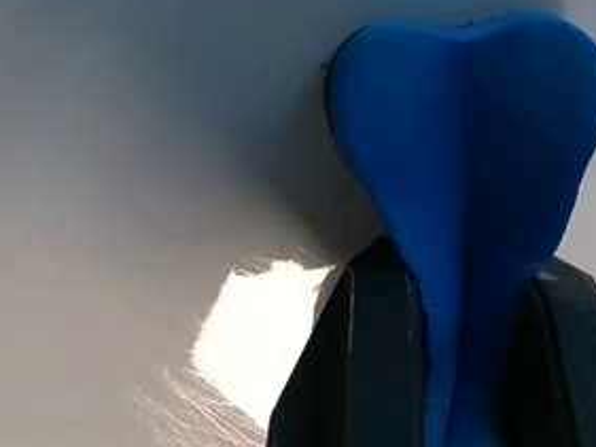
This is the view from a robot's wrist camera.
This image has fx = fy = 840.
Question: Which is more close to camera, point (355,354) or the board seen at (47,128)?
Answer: Point (355,354)

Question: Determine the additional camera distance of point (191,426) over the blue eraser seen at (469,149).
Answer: 3.9cm

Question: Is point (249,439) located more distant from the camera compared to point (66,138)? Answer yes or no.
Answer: Yes

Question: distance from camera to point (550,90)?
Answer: 10.1cm

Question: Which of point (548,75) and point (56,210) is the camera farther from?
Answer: Point (56,210)

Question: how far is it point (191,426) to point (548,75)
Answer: 8.4cm

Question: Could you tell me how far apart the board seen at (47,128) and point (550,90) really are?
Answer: 6.6cm

